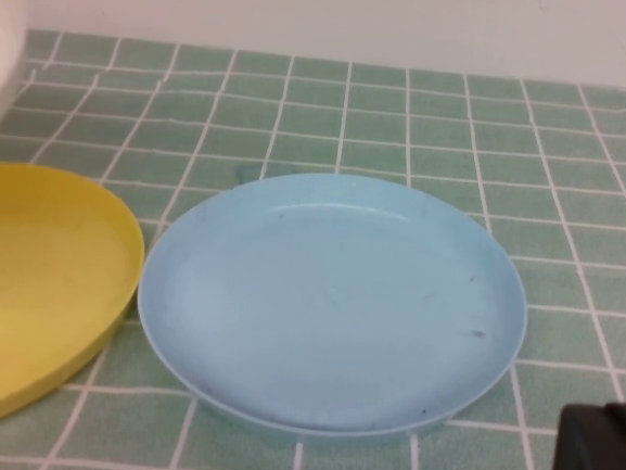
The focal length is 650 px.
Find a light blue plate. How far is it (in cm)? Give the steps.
Pixel: (332, 302)
Edges: (138, 304), (525, 304)
Apparent size = 525 − 138 = 387 px
Real size ≈ 19.0 cm
Distance = focal length × real size ÷ apparent size = 650 × 19.0 ÷ 387 = 31.9 cm
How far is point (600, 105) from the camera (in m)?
0.56
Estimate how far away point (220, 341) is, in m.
0.31
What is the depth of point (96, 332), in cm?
30.9
